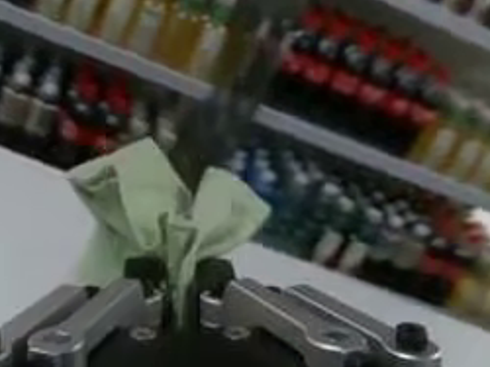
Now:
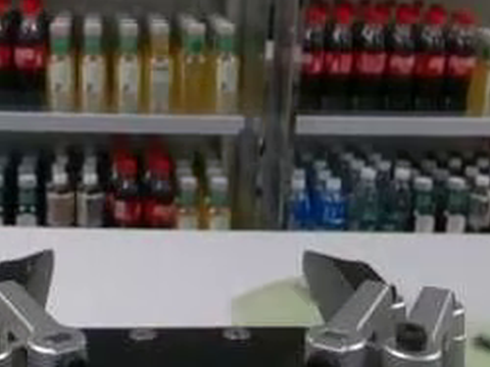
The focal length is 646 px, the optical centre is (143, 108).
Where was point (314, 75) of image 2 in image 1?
[289, 73]
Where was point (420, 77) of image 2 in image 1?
[382, 111]
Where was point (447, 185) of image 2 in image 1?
[365, 214]
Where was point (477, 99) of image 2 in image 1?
[421, 148]
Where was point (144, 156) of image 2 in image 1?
[106, 84]
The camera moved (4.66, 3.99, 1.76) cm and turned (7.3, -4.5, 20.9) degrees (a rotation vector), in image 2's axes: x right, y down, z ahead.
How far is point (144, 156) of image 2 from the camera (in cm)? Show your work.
Same point in image 1: (106, 84)
Lens distortion: small
Without the rotation = (106, 84) rotated by (-7.3, 4.5, -20.9) degrees = (164, 170)
Shift in x = 164 − 144 = 20 px
Pixels from centre = 164 − 143 = 21 px
Depth = (focal length × move right − pixels from centre × move ahead) / shift = (646 × 4.66 − 21 × 1.76) / 20 = (3010.36 − 36.96) / 20 = 2973.4 / 20 = 148.7 cm
